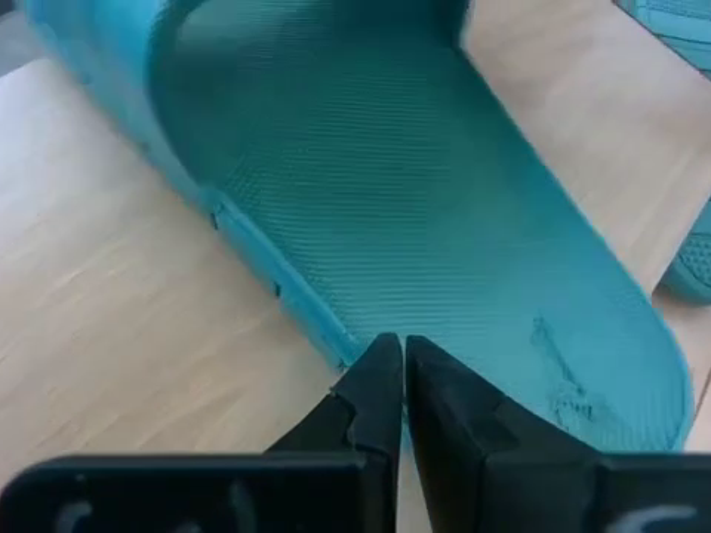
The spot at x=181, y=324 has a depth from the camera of 12.5 cm.
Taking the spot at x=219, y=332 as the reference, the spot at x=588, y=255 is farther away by 2.8 cm.
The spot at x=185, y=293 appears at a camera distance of 12.8 cm.
